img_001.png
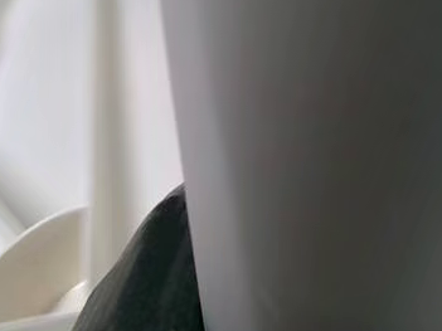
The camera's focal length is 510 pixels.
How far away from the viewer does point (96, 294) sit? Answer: In this image, the depth of point (96, 294) is roughly 0.067m.
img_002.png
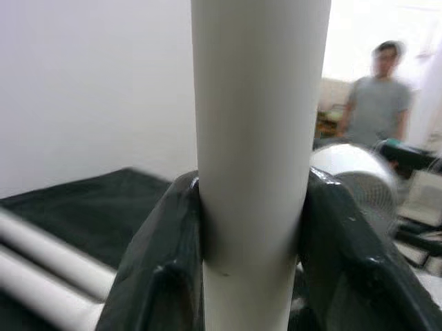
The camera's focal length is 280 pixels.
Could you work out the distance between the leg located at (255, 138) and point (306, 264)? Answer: In the real scene, the leg located at (255, 138) and point (306, 264) are separated by 0.038m, point to point.
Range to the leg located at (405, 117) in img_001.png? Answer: The distance between the camera and the leg located at (405, 117) in img_001.png comes out to 0.048m.
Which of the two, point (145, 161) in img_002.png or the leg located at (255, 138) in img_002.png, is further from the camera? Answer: Between the leg located at (255, 138) in img_002.png and point (145, 161) in img_002.png, the one that lies farther from the camera is point (145, 161) in img_002.png.
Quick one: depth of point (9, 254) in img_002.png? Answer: Point (9, 254) in img_002.png has a depth from the camera of 0.387m.
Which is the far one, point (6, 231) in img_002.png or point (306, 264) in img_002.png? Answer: Between point (306, 264) in img_002.png and point (6, 231) in img_002.png, the one that lies farther from the camera is point (6, 231) in img_002.png.
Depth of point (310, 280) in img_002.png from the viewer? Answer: The range from the camera to point (310, 280) in img_002.png is 0.071m.
